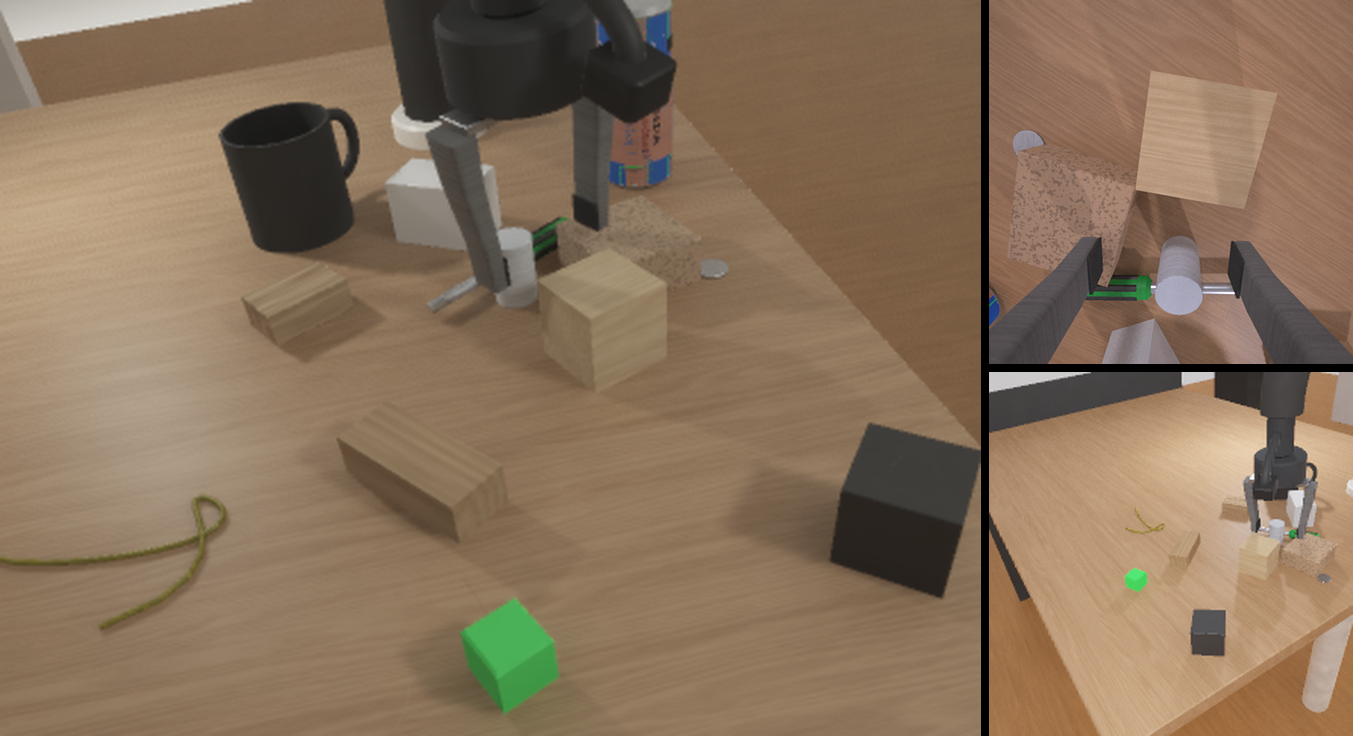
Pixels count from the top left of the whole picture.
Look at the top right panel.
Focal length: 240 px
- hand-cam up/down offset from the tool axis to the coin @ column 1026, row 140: 6 cm up
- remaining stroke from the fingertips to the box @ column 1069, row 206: 1 cm
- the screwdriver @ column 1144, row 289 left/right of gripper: left
